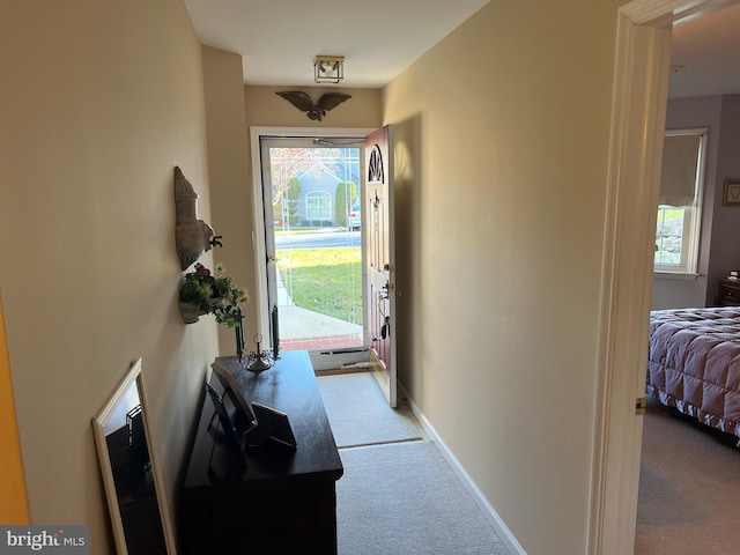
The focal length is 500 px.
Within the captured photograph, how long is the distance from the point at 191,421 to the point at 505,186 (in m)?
1.64

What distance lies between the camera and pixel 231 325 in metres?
2.26

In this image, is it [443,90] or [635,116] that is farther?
[443,90]

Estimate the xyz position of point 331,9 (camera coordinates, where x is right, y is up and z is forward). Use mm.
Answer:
(-186, 1285, 2395)

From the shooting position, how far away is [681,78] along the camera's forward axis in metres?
4.26

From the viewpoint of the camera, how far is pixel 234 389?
1.72 m

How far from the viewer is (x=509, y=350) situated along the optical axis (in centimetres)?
224

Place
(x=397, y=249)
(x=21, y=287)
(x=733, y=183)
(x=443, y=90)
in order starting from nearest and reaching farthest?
(x=21, y=287)
(x=443, y=90)
(x=397, y=249)
(x=733, y=183)

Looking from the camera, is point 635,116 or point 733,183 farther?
point 733,183

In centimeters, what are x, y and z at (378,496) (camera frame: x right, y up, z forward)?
(5, -119, 271)

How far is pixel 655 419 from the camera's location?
12.0 ft

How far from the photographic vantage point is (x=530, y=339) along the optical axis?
2057 millimetres

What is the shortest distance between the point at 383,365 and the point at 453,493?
1480 millimetres

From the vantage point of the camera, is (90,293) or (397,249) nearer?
(90,293)

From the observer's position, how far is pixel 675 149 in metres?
5.28

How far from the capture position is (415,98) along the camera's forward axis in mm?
3402

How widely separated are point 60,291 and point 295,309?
3.92m

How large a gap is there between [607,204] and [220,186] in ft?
7.91

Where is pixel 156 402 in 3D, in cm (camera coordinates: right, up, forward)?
(-58, -34, 136)

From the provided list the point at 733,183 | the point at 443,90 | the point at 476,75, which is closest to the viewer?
the point at 476,75

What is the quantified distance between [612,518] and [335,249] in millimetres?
3367

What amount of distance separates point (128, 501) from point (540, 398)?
154 centimetres

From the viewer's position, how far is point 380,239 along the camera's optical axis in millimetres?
3920
